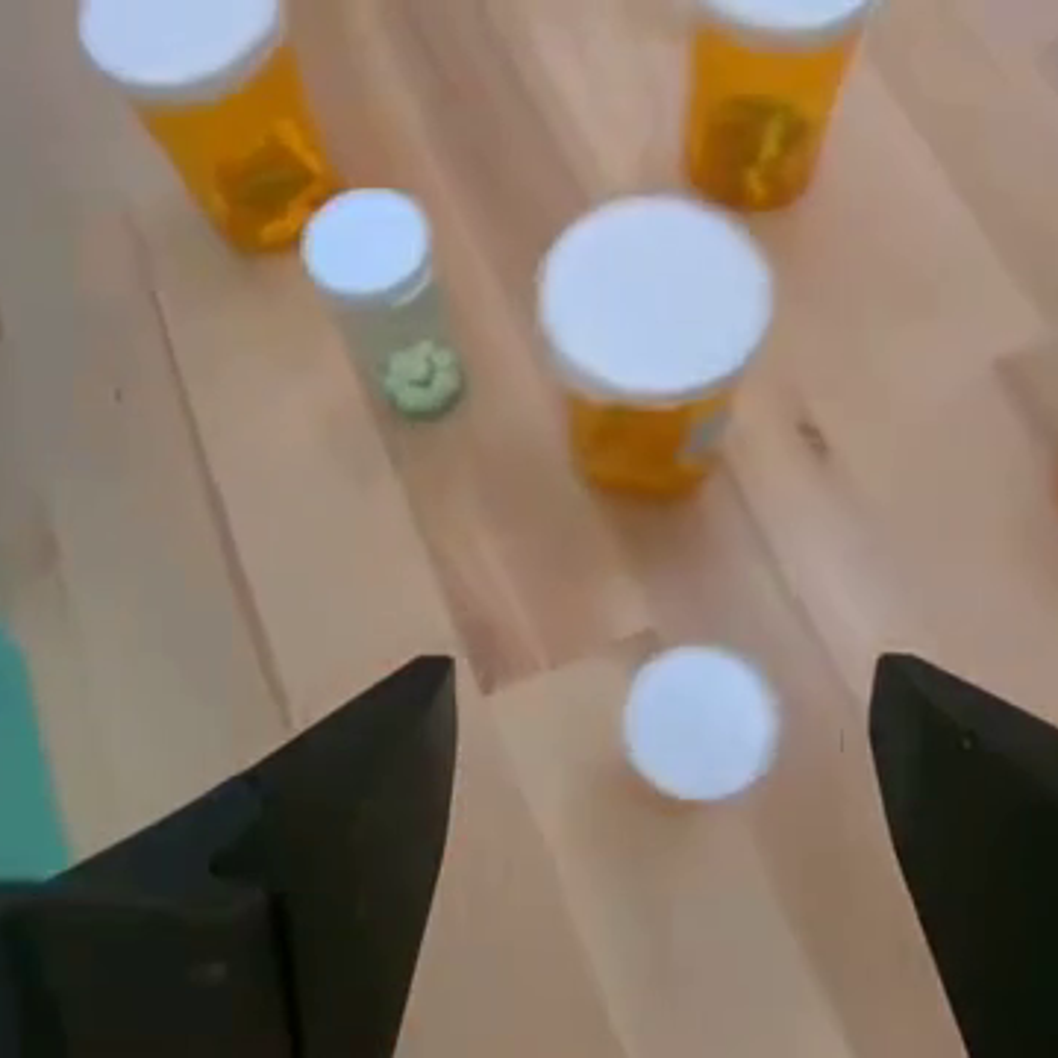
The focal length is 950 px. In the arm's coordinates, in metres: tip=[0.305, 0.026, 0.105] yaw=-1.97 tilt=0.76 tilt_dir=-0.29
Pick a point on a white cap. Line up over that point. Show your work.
White cap: at (656, 274)
Going straight down, the gripper lands at: (665, 770)
Offset right in the image: about 0.002 m
Offset up in the image: about 0.090 m
Image right, in the arm's axes = (cos(yaw), sin(yaw)) = (cos(-1.97), sin(-1.97)) = (-0.389, -0.921)
Image up, in the arm's axes = (-sin(yaw), cos(yaw)) = (0.921, -0.389)
Move = offset right * image right + offset up * image up = 0.002 * (-0.389, -0.921) + 0.090 * (0.921, -0.389) = (0.082, -0.037) m
Target = tip + move = (0.305, 0.026) + (0.082, -0.037) = (0.387, -0.011) m
Length of the move = sqrt(0.082^2 + (-0.037)^2) = 0.090 m
Lined up to begin with (within 0.02 m)? 0.090 >= 0.02, so no
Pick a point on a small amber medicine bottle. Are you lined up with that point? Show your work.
Small amber medicine bottle: at (192, 54)
Going straight down, the gripper lands at: (665, 770)
Offset right in the image: about -0.097 m
Offset up in the image: about 0.150 m
Image right, in the arm's axes = (cos(yaw), sin(yaw)) = (cos(-1.97), sin(-1.97)) = (-0.389, -0.921)
Image up, in the arm's axes = (-sin(yaw), cos(yaw)) = (0.921, -0.389)
Move = offset right * image right + offset up * image up = -0.097 * (-0.389, -0.921) + 0.150 * (0.921, -0.389) = (0.176, 0.031) m
Target = tip + move = (0.305, 0.026) + (0.176, 0.031) = (0.481, 0.057) m
Length of the move = sqrt(0.176^2 + 0.031^2) = 0.179 m
Lined up (within 0.02 m)? 0.179 >= 0.02, so no
